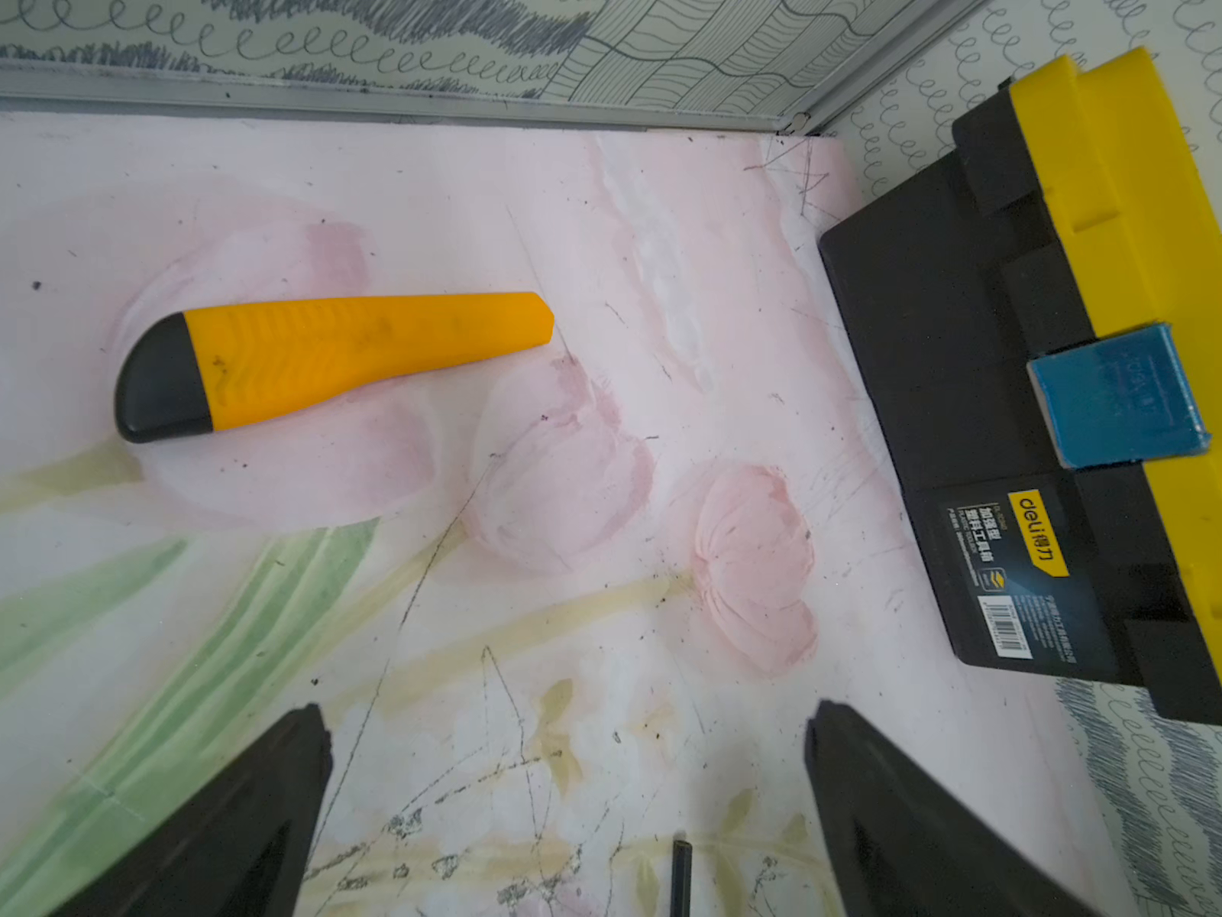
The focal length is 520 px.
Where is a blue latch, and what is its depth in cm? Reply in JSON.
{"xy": [1116, 406], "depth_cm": 28.4}
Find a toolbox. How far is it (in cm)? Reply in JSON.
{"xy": [940, 333], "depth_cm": 35.5}
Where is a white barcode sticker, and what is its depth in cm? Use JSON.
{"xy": [1005, 627], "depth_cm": 35.9}
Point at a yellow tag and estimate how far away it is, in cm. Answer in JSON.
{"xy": [1036, 543], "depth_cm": 33.6}
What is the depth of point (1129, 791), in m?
0.502
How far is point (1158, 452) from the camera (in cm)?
27.5
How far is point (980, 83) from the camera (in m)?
0.435
